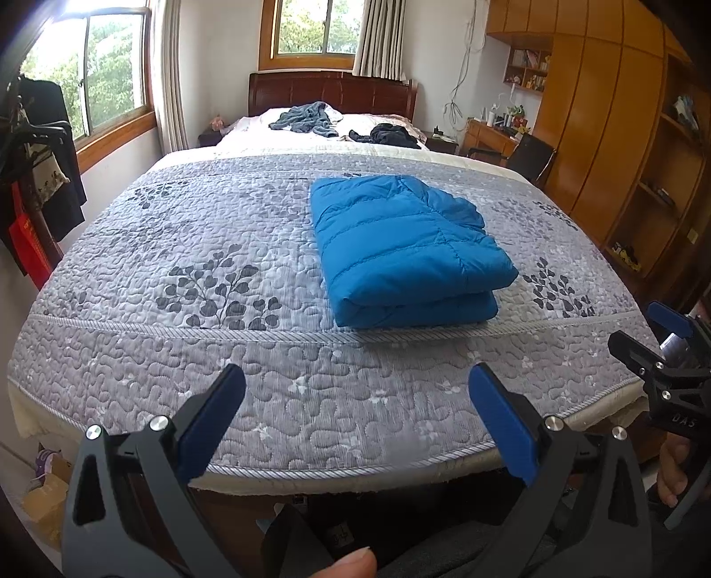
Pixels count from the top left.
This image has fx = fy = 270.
Is the spot at <175, 254> nearer to the point the photo was taken from than the spot at <168, 152>?
Answer: Yes
How far is the spot at <514, 108> from the spot at <168, 152>? Roughly is fine. Tell me briefly.
Answer: It's about 3.7 m.
Camera distance of the spot at <346, 120>? Roughly is fine. Tell me briefly.
Answer: Roughly 2.3 m from the viewpoint.
Is the gap between the camera and the spot at <514, 108> smaller than 6 m?
Answer: Yes
